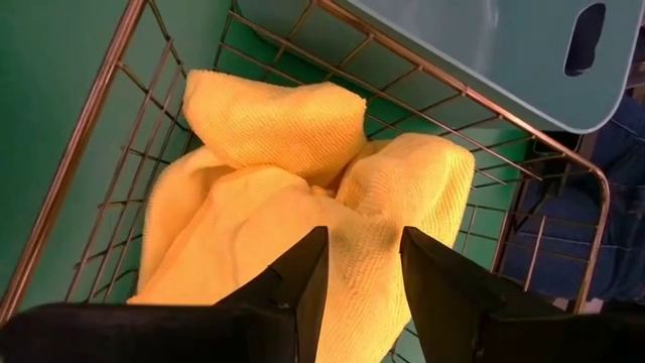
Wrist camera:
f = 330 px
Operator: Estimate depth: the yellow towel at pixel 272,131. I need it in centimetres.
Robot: 15.3
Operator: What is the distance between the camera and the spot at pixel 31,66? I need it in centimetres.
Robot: 19.5
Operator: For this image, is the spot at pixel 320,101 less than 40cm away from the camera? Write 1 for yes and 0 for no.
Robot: 1
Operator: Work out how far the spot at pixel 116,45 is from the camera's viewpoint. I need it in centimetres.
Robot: 10.2
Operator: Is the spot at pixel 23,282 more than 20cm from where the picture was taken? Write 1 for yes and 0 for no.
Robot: 0
